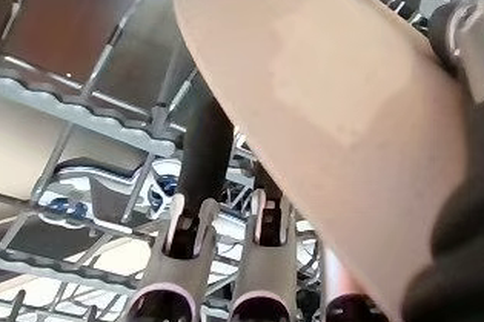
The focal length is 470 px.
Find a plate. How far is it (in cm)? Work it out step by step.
Position in the image: (315, 94)
Edge pixels: (266, 169), (429, 44)
Size in the image = √((429 - 266)² + (169 - 44)²) = 205 px
Actual size ≈ 4.0 cm
Depth = focal length × actual size / size in the image = 470 × 4.0 / 205 = 9.2 cm
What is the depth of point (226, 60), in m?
0.092
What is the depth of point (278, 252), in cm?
11.0
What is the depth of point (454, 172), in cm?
7.1
